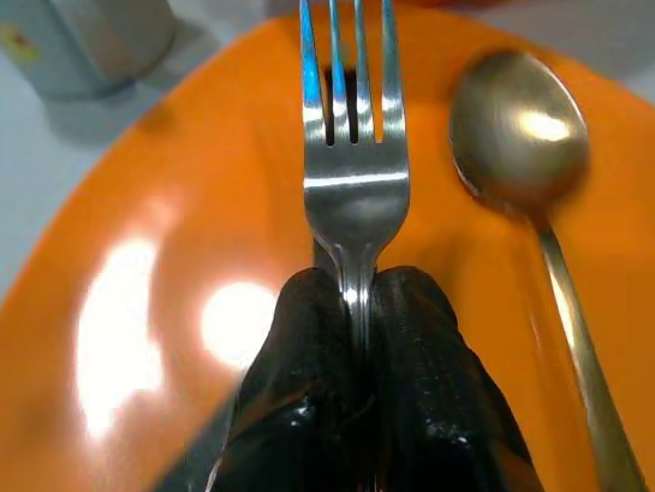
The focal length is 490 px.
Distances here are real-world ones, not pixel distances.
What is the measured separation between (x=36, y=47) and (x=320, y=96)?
0.12 m

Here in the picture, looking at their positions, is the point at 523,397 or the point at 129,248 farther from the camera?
the point at 129,248

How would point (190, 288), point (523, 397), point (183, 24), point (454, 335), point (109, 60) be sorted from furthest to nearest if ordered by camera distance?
point (183, 24), point (109, 60), point (190, 288), point (523, 397), point (454, 335)

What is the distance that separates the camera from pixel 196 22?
0.22 metres

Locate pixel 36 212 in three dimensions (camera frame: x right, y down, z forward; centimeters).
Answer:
(-10.5, -1.2, 17.4)

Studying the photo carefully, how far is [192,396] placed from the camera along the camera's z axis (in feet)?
0.41

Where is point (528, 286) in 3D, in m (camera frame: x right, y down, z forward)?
(0.051, 0.010, 0.125)

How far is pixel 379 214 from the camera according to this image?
106mm

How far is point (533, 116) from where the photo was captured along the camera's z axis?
131mm

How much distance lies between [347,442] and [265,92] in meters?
0.13

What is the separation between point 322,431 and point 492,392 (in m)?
0.02

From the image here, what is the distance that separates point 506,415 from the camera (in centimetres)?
6.4

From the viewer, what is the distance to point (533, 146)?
128mm

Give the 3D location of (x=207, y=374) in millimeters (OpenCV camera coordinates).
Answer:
(-31, 33, 127)

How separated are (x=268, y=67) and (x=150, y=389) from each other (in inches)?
4.36

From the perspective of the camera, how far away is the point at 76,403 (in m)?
0.12

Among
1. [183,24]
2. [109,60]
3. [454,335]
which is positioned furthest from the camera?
[183,24]

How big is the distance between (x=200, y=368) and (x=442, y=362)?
80 mm

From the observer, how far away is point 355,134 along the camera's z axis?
115 millimetres

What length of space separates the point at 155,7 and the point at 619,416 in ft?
0.69

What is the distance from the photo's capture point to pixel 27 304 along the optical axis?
5.35 inches

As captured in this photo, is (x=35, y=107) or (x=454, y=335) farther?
(x=35, y=107)

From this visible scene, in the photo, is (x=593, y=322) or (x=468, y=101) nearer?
(x=593, y=322)
